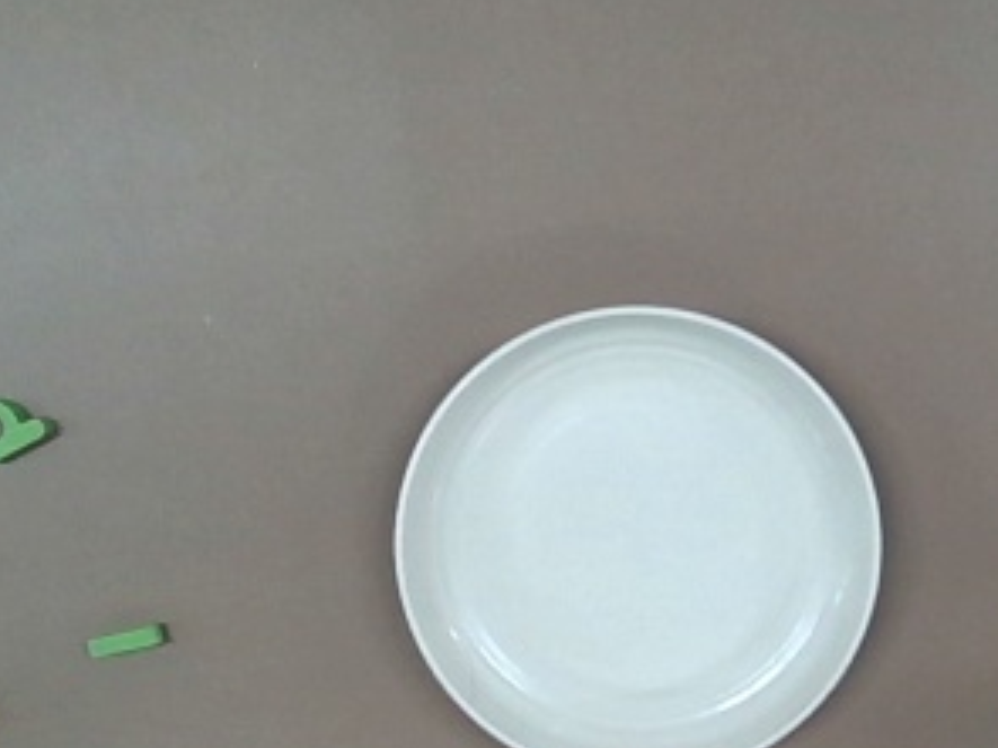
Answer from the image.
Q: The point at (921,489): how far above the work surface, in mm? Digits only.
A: 0
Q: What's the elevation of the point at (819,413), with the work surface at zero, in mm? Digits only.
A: 20
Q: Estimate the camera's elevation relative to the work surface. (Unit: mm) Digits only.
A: 547
